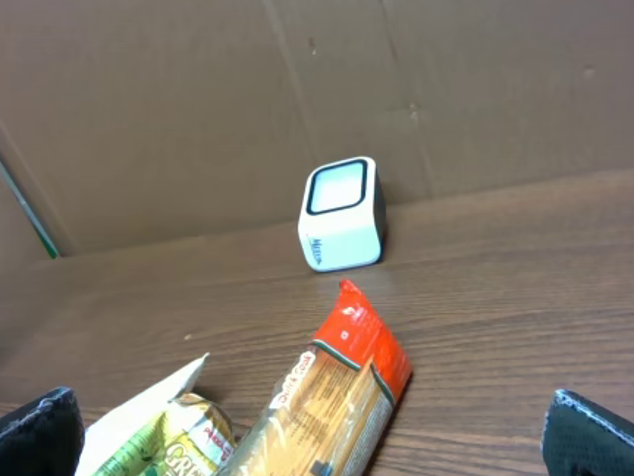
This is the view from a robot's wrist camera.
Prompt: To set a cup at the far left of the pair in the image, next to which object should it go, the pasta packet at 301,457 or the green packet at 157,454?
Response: the green packet

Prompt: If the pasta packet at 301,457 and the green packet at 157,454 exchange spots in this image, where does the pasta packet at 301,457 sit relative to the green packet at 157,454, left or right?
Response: left

